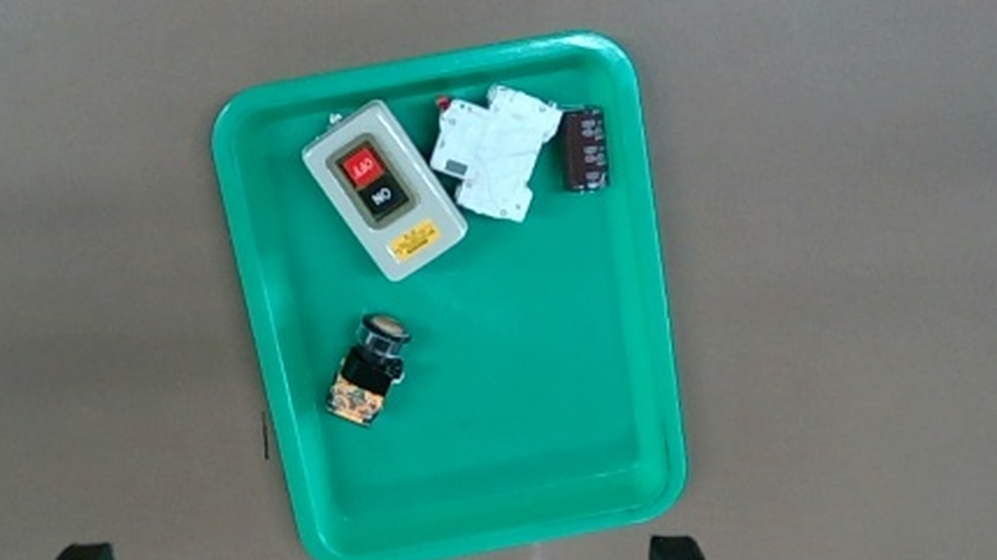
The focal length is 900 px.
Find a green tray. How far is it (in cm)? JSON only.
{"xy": [533, 426], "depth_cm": 62.3}
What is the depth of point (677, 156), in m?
0.594
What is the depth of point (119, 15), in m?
0.560
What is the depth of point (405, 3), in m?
0.567
